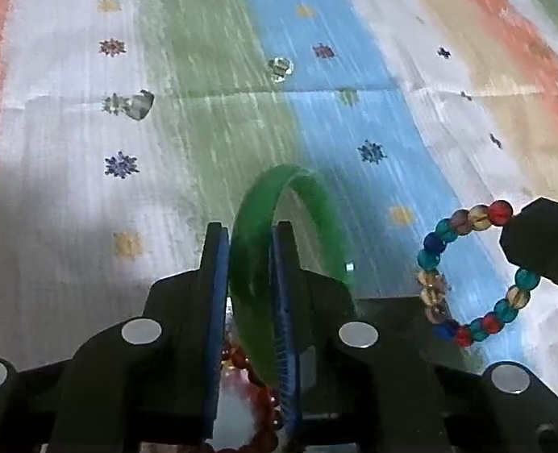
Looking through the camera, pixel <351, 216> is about 348 mm away.
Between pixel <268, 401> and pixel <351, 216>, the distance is 146 mm.
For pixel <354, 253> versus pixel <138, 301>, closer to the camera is pixel <138, 301>.
